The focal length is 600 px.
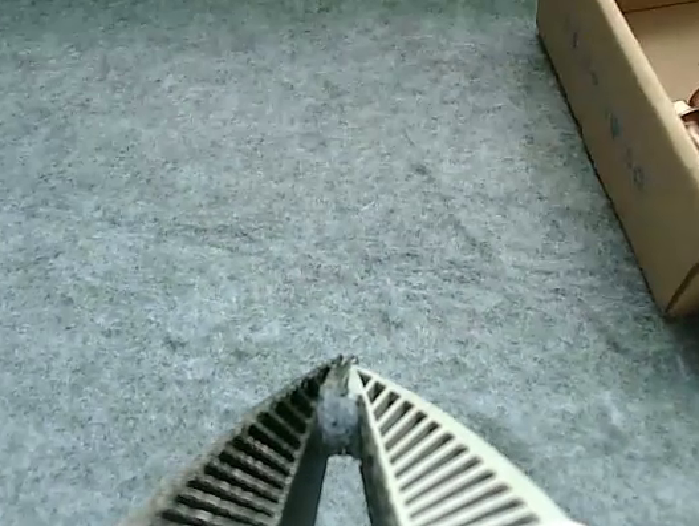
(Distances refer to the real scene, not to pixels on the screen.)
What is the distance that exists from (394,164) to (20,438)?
0.536 ft

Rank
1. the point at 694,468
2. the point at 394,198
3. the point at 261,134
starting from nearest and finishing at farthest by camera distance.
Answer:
the point at 694,468 < the point at 394,198 < the point at 261,134

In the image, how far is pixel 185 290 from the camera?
0.221m

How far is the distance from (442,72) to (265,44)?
88mm

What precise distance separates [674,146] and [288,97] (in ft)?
0.541

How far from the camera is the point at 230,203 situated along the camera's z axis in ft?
0.794

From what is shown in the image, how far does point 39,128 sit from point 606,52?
241mm

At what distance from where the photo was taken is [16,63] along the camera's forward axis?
1.022 ft

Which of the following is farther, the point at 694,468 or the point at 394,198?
the point at 394,198

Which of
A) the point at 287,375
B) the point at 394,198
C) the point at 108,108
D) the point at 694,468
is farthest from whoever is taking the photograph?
the point at 108,108

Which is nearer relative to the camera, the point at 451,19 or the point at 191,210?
the point at 191,210

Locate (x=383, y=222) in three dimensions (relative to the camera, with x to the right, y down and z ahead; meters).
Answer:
(0.013, -0.015, 0.226)

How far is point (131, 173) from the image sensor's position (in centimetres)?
25.8

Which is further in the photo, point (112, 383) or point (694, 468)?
point (112, 383)

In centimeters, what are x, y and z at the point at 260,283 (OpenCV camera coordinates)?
(-3.2, 0.8, 21.9)

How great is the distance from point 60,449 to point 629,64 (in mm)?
215

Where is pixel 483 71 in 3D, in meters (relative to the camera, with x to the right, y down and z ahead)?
(0.059, -0.084, 0.264)

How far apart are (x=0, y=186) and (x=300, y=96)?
13.3cm

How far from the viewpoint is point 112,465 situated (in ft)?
0.619

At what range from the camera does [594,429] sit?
0.173 metres

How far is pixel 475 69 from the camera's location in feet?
0.871

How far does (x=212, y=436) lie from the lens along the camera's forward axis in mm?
189

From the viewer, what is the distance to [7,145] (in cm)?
27.8
